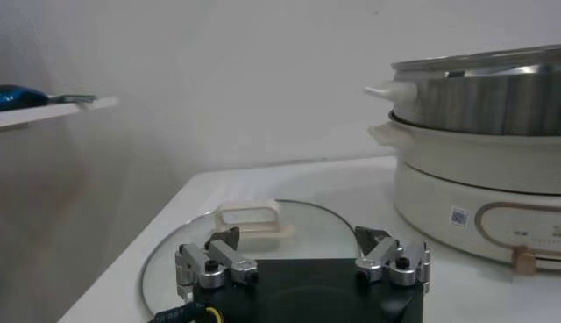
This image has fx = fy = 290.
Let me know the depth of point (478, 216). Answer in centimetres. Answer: Roughly 30.4 cm from the viewpoint.
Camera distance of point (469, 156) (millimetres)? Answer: 297 mm, roughly.
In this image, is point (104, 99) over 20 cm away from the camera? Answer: yes
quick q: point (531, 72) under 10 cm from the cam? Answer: no
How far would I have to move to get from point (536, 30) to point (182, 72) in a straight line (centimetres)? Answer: Looks like 78.5 cm.
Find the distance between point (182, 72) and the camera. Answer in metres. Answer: 0.672 m or so.
